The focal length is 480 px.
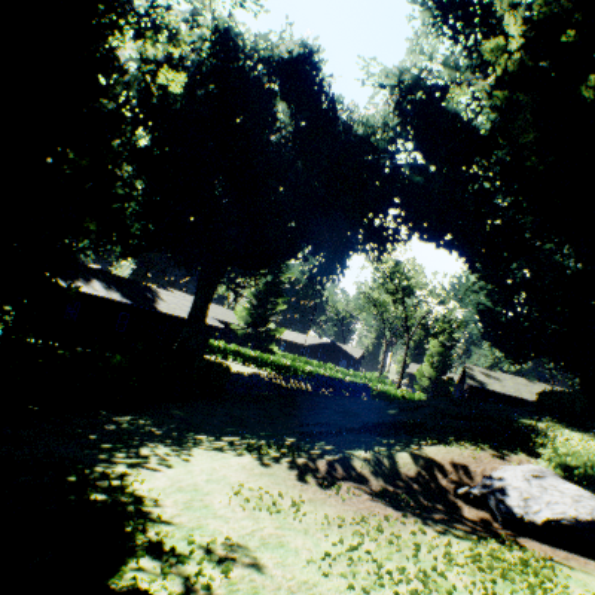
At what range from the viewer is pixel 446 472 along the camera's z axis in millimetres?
12353

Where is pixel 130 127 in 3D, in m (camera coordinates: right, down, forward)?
(-11.67, -11.98, 35.99)

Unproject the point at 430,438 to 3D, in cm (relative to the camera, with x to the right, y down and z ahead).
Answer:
(440, 464, 1504)

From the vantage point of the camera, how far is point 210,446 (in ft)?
40.7

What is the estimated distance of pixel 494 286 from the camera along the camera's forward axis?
135 feet

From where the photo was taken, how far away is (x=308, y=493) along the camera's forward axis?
9.51m

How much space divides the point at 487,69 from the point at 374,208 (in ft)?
39.7

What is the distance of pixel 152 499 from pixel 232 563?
98.7 inches

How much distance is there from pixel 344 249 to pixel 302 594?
37320mm

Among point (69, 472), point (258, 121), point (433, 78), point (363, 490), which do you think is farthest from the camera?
point (258, 121)

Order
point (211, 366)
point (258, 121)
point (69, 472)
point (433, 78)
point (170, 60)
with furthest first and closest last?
point (258, 121), point (170, 60), point (433, 78), point (211, 366), point (69, 472)

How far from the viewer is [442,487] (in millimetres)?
11627

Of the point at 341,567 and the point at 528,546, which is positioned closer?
the point at 341,567

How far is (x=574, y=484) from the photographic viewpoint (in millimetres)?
11610

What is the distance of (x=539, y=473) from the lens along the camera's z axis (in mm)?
11589

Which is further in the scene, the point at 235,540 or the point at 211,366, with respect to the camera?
the point at 211,366

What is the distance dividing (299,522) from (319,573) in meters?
1.67

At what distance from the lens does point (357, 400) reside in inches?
1151

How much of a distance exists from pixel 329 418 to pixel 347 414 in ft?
4.55

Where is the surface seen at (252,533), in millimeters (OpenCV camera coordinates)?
(-651, 3496, 6934)

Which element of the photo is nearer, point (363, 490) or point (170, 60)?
point (363, 490)

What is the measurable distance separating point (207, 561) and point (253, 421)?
15.1 m

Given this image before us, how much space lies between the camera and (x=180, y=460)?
1057 cm
